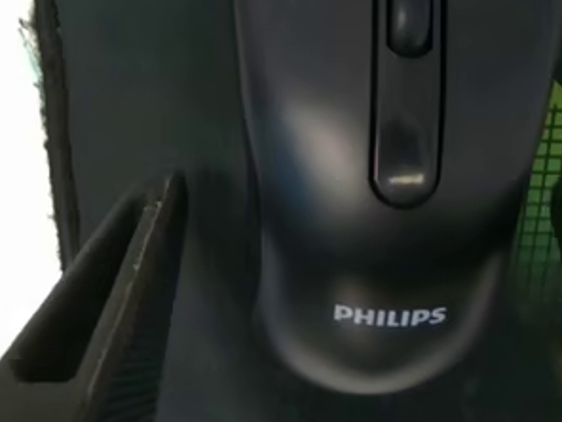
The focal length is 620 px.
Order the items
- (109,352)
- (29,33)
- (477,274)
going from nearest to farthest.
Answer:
1. (109,352)
2. (477,274)
3. (29,33)

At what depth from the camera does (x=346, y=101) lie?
94 millimetres

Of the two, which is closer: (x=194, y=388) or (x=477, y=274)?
(x=477, y=274)

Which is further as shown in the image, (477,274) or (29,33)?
(29,33)

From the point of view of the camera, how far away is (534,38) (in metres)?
0.093

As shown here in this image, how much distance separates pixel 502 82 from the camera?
0.094 metres

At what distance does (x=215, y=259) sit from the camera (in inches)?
5.64

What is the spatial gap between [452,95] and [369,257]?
2.9cm

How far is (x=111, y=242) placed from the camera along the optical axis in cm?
10.3

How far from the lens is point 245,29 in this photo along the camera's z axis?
3.80 inches

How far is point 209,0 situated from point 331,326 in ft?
0.225

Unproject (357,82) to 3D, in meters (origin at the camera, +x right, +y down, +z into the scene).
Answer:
(0.012, -0.019, 0.093)

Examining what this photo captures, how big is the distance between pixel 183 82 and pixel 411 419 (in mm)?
102

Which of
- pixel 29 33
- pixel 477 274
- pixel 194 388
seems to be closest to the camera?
pixel 477 274

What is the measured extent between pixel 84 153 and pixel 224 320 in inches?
1.98

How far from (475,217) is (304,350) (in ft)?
0.132

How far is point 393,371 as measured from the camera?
112 millimetres

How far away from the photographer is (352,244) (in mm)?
101

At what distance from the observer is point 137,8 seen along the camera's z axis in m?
0.125

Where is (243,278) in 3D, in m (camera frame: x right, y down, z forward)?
(-0.008, 0.016, 0.145)

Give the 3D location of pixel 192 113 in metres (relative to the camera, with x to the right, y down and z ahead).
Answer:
(-0.018, -0.021, 0.132)

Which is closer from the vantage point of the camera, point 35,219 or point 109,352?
point 109,352
